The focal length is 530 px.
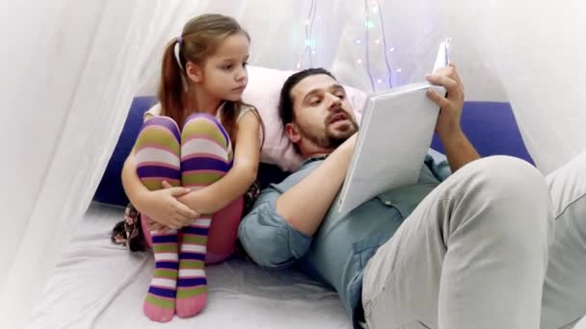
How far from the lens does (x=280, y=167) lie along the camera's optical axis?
130 centimetres

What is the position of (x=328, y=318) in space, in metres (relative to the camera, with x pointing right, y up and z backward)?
(0.06, -0.28, -0.96)

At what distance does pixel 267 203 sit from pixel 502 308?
51 cm

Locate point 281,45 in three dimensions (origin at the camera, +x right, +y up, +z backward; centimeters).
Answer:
(-3, 34, -153)

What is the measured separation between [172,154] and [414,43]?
32.4 inches

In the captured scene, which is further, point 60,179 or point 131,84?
point 131,84

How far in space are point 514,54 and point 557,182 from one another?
0.40m

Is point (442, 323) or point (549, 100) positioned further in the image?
point (549, 100)

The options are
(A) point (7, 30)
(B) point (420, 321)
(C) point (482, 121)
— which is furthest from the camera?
(C) point (482, 121)

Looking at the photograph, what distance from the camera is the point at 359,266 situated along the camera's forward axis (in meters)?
0.91

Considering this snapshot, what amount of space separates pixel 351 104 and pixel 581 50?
0.51 meters

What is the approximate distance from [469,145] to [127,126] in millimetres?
814

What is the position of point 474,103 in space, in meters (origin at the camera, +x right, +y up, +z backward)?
(0.48, 0.16, -1.39)

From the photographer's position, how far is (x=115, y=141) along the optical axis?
0.89 metres

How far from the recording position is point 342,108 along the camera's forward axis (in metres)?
1.19

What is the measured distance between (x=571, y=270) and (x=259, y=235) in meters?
0.50

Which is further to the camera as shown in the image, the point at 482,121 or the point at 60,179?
the point at 482,121

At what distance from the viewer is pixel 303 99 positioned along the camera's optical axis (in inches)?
48.5

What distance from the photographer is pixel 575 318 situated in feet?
2.63

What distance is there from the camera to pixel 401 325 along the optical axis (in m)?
0.78

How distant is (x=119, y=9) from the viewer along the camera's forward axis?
2.31 feet

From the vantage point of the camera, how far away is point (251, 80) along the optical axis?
136cm

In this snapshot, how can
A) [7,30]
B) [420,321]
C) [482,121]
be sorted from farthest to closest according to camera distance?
[482,121] > [420,321] > [7,30]
